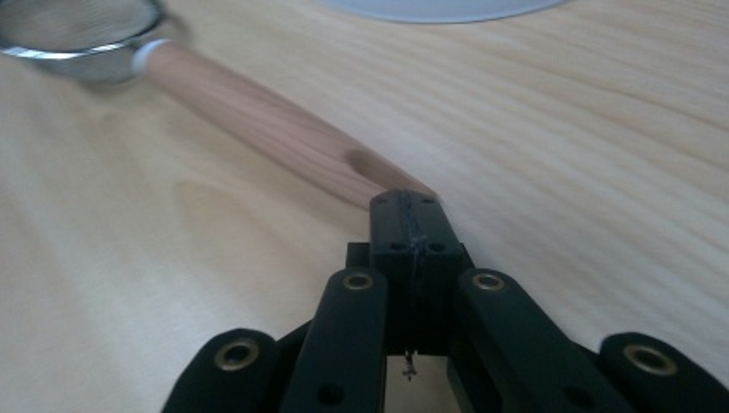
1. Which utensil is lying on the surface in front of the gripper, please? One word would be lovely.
Strainer
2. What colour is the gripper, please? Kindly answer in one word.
Black
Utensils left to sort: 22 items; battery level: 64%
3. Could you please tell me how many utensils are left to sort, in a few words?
22 items
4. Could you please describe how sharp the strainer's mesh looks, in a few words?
Somewhat blurry
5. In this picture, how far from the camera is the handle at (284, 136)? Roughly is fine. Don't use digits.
Twelve centimetres.
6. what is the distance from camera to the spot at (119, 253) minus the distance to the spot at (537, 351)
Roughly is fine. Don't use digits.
Seven centimetres.
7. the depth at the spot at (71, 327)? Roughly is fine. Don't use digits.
Eleven centimetres.
